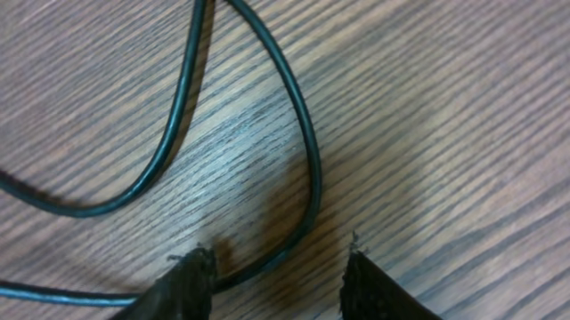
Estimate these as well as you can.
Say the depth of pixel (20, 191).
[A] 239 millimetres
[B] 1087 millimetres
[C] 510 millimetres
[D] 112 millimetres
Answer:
[D]
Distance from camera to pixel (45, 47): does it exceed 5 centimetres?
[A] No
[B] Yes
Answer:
[B]
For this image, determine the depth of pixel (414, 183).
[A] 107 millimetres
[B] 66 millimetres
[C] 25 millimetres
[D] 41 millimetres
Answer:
[A]
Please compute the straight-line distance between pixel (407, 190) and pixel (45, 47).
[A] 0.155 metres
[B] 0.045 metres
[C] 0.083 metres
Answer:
[A]
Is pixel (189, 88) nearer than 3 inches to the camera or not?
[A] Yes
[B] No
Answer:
[B]
